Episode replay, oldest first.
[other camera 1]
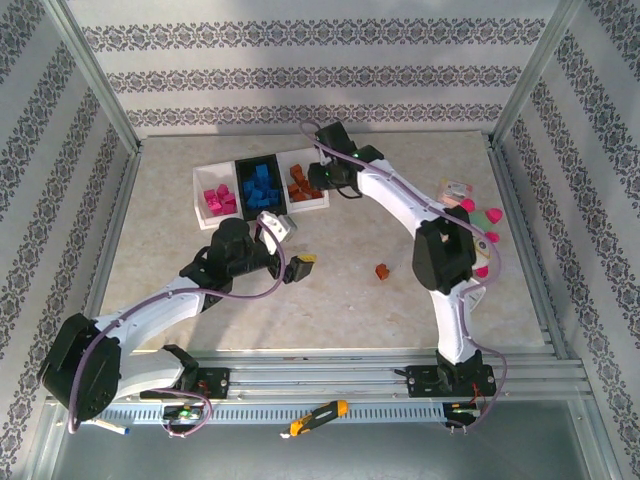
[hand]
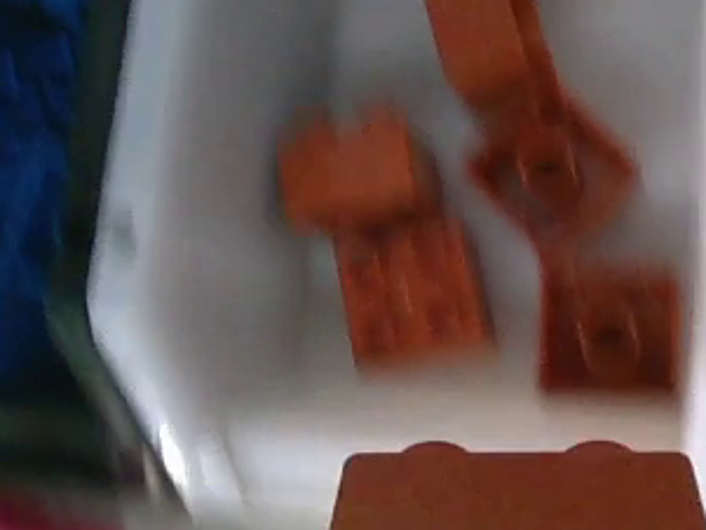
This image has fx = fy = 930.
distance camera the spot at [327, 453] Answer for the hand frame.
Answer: 19.8 centimetres.
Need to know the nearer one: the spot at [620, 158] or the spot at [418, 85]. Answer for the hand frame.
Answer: The spot at [620, 158].
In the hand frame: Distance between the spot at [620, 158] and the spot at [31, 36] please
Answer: 16.1 centimetres.
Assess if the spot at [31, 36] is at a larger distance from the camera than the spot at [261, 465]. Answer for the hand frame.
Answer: Yes.
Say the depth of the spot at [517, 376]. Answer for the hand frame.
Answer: 22.7 centimetres.
